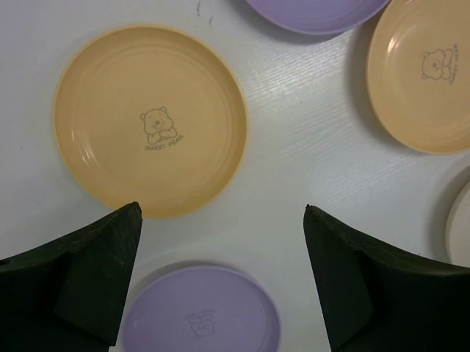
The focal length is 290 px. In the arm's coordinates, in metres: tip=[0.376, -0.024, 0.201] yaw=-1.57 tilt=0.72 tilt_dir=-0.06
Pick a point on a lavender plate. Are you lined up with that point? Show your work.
Lavender plate: at (209, 308)
Going straight down, the gripper lands at: (222, 169)
Error right in the picture ≈ -0.020 m
Error up in the picture ≈ -0.185 m
Picture right, in the arm's axes = (cos(yaw), sin(yaw)) = (cos(-1.57), sin(-1.57)) = (0.001, -1.000)
Picture up, in the arm's axes = (-sin(yaw), cos(yaw)) = (1.000, 0.001)
Move = error right * picture right + error up * picture up = -0.020 * (0.001, -1.000) + (-0.185) * (1.000, 0.001) = (-0.185, 0.020) m
New position = tip + move = (0.376, -0.024) + (-0.185, 0.020) = (0.191, -0.004) m
Length of the move = sqrt((-0.185)^2 + 0.020^2) = 0.186 m
Lined up (within 0.02 m)? 0.186 >= 0.02, so no
